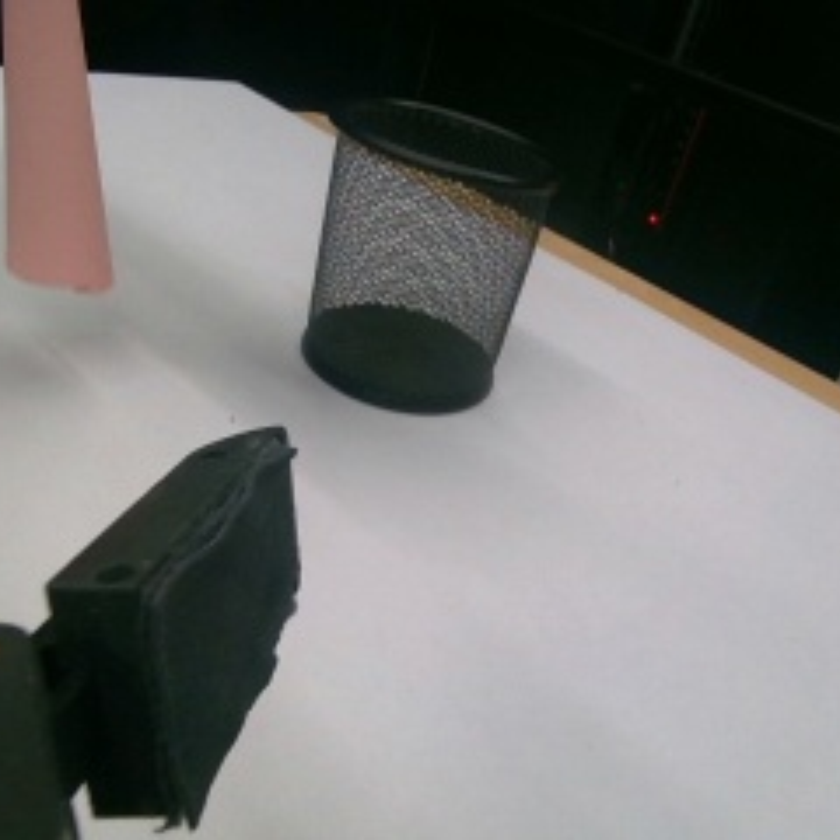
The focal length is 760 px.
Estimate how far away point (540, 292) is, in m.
0.45
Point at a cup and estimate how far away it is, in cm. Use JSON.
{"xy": [442, 183], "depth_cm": 25.8}
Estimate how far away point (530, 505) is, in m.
0.27
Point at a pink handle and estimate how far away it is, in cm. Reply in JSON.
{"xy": [57, 204], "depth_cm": 23.0}
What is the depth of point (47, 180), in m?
0.23
